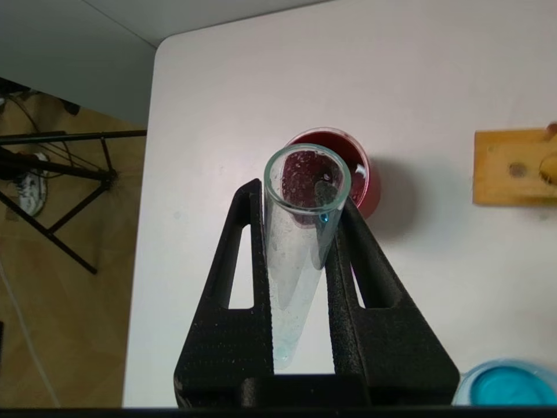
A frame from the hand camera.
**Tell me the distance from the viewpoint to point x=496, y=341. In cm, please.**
32.4 centimetres

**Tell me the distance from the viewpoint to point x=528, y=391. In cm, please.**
31.1 centimetres

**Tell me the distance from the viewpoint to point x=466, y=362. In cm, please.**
33.1 centimetres

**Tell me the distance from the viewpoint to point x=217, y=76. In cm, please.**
47.0 centimetres

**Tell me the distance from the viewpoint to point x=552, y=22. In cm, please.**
32.9 centimetres

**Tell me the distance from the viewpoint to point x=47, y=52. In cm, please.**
58.6 centimetres

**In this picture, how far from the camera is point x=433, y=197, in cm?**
35.5 centimetres

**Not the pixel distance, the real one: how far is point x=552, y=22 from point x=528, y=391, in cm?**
31.0 centimetres

